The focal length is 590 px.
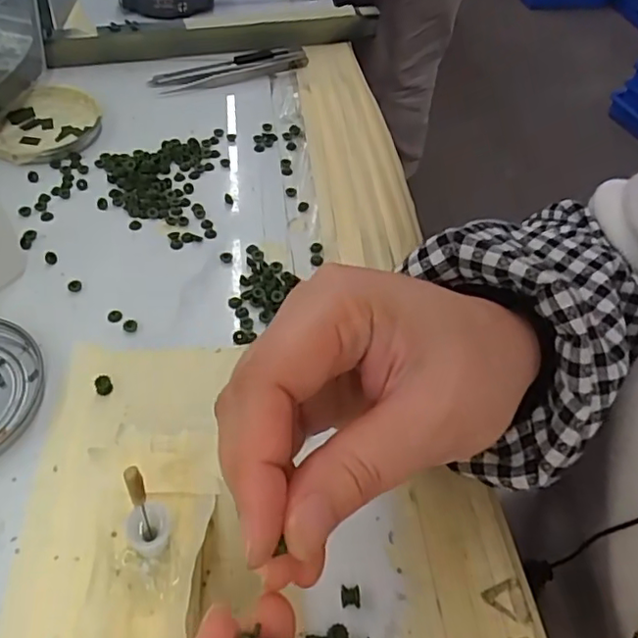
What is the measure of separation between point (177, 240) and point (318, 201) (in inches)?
3.56

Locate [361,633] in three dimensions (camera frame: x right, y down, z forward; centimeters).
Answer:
(1.4, 11.3, 22.9)

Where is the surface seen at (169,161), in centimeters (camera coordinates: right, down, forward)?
(-10.1, -10.6, 37.7)

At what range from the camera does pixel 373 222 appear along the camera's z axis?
1.149ft

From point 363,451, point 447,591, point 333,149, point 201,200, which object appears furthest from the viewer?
point 333,149

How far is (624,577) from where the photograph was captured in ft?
0.814

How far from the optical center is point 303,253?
33.9 cm

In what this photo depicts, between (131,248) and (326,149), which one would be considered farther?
(326,149)

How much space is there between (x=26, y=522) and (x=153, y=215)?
18.2 cm

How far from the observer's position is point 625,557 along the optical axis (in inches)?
9.73

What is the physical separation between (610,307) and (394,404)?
11.9cm

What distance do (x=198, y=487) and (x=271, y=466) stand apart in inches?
3.18

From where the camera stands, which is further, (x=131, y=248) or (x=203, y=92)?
(x=203, y=92)

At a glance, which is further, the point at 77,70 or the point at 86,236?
the point at 77,70

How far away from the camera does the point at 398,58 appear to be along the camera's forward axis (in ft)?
3.714

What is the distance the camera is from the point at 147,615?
0.195 m

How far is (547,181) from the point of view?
1.932 metres

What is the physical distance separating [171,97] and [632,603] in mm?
410

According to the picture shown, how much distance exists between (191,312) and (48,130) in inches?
7.61

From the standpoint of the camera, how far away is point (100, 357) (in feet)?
0.933

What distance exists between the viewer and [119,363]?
11.15 inches

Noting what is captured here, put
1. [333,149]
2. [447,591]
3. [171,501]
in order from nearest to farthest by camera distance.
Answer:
[171,501] → [447,591] → [333,149]

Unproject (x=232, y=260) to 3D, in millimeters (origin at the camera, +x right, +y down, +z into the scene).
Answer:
(-50, -34, 332)
